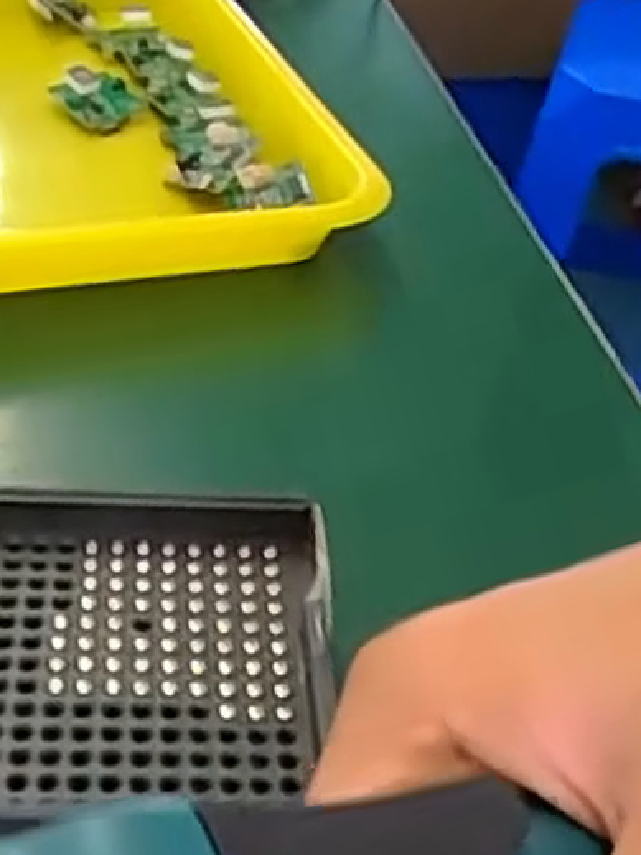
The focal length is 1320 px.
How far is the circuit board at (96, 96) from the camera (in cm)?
49.9
